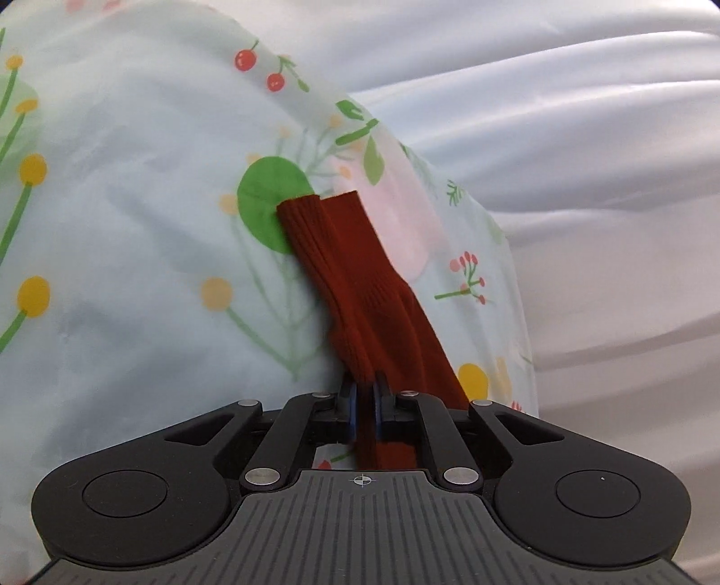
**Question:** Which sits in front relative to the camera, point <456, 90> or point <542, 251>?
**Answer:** Point <456, 90>.

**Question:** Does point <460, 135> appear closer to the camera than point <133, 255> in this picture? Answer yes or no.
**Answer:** No.

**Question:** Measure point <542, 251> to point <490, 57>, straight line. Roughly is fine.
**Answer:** Roughly 273 mm.

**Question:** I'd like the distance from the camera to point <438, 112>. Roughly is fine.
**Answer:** Roughly 367 mm.

